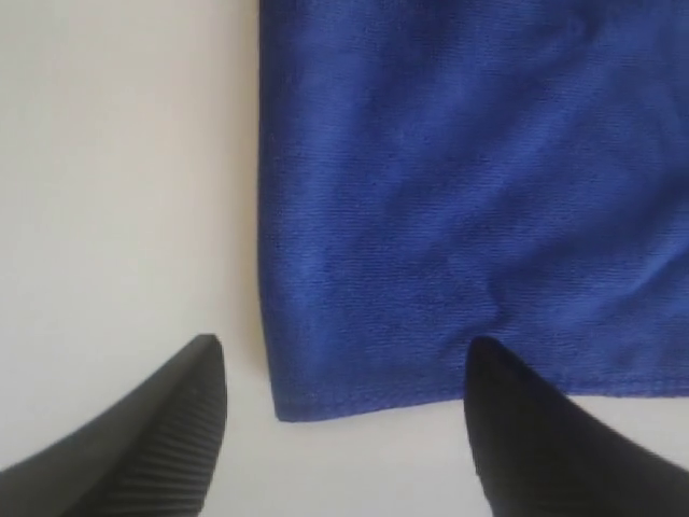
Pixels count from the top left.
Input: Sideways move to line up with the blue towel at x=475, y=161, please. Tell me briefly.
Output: 4.5cm right, roughly.
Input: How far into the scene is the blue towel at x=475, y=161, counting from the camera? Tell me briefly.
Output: Somewhere near 18.3cm.
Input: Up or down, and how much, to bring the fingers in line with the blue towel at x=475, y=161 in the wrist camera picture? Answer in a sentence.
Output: Move 3.4cm up.
